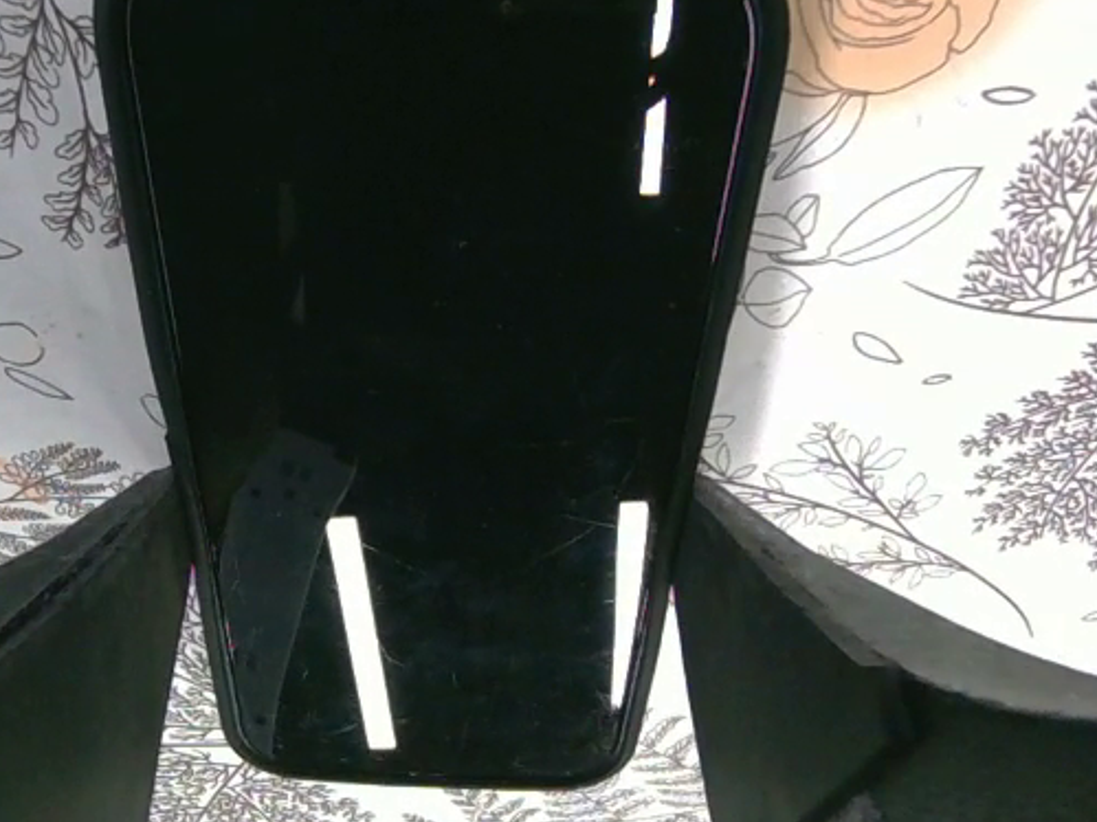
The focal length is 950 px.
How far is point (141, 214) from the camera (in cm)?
11.4
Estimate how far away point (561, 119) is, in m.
0.106
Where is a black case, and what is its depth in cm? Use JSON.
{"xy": [436, 236], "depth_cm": 11.4}
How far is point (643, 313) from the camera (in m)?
0.119
